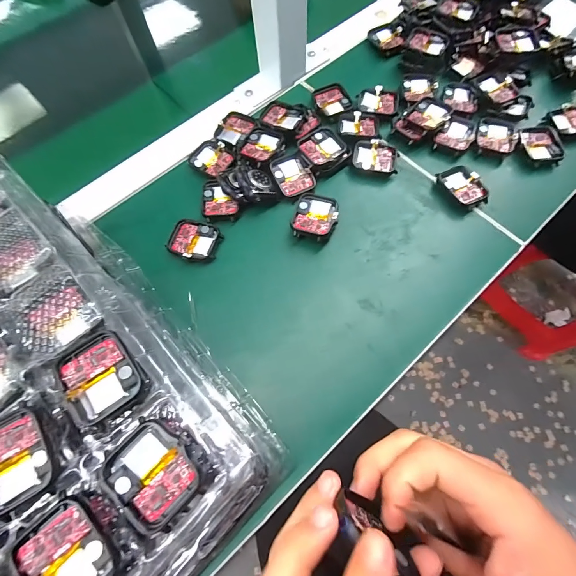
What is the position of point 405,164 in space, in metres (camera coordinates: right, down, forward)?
(0.120, -0.126, 0.314)

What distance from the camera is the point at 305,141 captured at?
12.04 inches

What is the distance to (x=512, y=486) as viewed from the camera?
0.15 m

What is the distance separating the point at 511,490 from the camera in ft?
0.48

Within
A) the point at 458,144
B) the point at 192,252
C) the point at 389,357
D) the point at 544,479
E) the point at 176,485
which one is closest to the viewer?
the point at 176,485

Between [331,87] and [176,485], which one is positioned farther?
[331,87]

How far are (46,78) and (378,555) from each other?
2126mm

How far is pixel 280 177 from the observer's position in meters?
0.30

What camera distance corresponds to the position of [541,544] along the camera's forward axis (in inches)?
5.39

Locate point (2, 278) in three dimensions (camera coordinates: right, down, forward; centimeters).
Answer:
(-17.8, -0.6, 19.2)

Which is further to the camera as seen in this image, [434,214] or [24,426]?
[434,214]

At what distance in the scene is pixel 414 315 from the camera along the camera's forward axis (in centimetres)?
26.0

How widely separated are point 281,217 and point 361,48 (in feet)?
0.83

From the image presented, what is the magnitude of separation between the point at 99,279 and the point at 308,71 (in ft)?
1.10

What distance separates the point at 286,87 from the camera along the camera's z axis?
0.36 metres

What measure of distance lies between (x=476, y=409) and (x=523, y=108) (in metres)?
0.83

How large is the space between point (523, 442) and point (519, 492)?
0.94 meters

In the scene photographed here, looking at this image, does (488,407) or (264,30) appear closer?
(264,30)

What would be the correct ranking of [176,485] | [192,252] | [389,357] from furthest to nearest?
1. [192,252]
2. [389,357]
3. [176,485]

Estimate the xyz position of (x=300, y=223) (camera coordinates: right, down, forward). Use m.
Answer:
(0.011, -0.058, 0.277)

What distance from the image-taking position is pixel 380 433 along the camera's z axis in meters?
0.34

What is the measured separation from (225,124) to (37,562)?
1.181ft

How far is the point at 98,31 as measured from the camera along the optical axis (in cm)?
100.4
